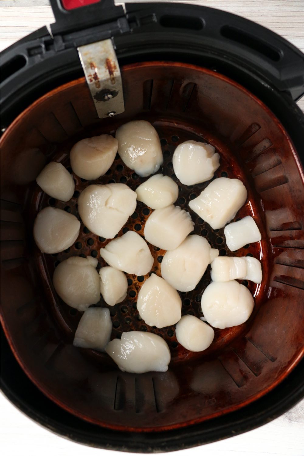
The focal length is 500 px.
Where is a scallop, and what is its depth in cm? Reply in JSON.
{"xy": [140, 352], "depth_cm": 35.3}
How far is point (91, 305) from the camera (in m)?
0.368
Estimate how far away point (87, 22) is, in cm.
28.2
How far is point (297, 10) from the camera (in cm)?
36.7
